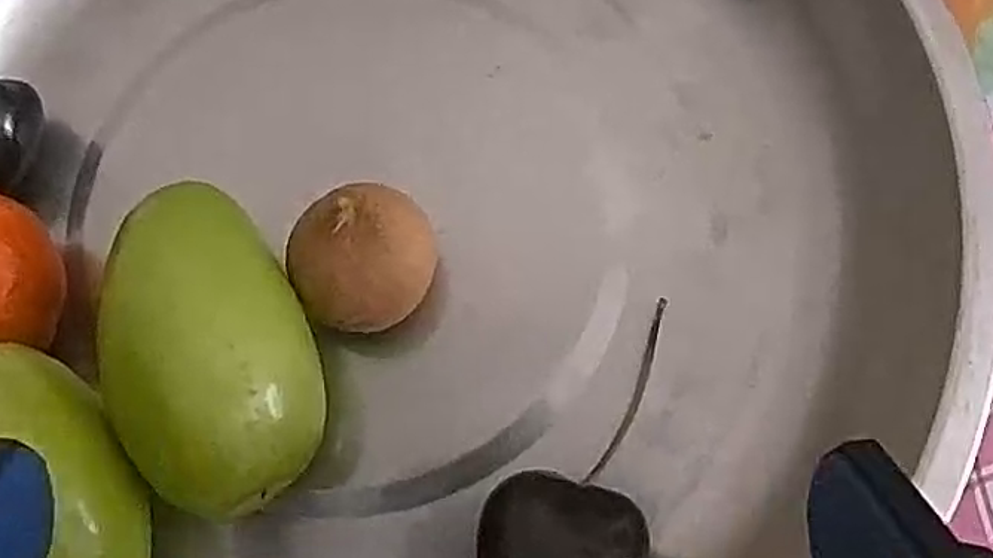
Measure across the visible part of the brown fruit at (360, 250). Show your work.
Actual size ~ 2.6 cm
Edges: (330, 190), (399, 328)
Size in pixels = sqrt((399 - 330)**2 + (328 - 190)**2) = 154 px
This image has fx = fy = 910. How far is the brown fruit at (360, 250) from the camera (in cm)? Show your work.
Depth = focal length * actual size / size in pixels = 910 * 2.6 / 154 = 15.4 cm
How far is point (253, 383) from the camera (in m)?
0.13
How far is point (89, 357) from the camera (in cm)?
16.8
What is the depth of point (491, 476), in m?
0.15
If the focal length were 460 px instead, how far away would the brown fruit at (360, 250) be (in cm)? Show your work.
Depth = focal length * actual size / size in pixels = 460 * 2.6 / 154 = 7.8 cm
